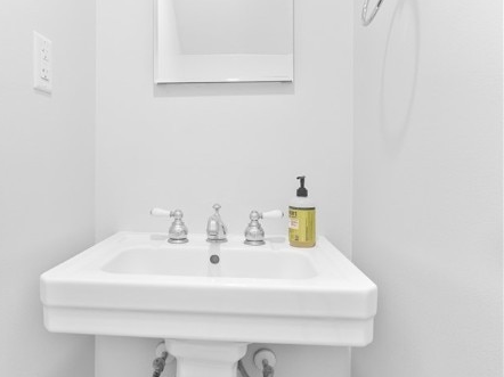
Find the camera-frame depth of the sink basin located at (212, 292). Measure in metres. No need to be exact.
0.83 metres
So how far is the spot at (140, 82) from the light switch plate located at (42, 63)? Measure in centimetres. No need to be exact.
32 centimetres
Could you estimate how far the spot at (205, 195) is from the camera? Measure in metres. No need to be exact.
1.25 metres
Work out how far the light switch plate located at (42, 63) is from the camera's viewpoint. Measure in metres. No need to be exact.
0.99 metres
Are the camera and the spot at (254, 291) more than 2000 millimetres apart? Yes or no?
no
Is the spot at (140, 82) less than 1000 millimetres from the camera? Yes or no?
no
